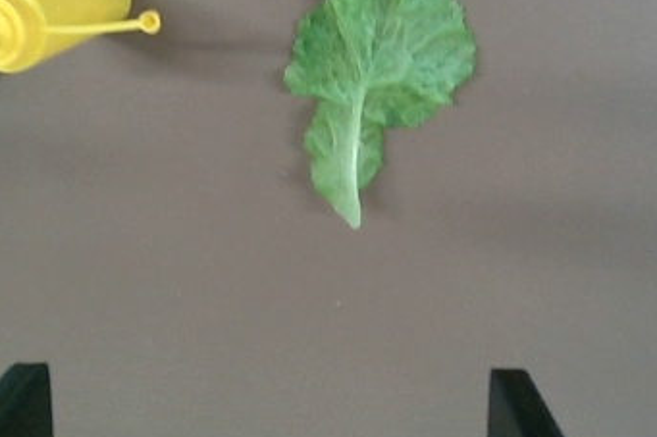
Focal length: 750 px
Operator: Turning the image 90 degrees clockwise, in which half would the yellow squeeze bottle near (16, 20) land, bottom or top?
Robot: top
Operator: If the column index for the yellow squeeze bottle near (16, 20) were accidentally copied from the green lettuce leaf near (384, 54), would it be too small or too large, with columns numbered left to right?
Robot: too large
